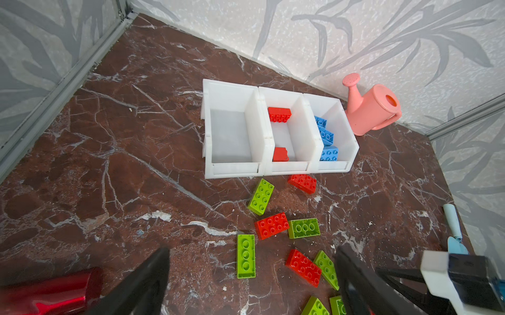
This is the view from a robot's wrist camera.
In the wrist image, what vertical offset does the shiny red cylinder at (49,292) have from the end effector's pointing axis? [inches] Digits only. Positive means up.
-5

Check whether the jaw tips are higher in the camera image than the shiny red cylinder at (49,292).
yes

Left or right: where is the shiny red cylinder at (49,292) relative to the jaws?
left

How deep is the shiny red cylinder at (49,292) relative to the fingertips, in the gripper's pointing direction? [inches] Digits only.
2

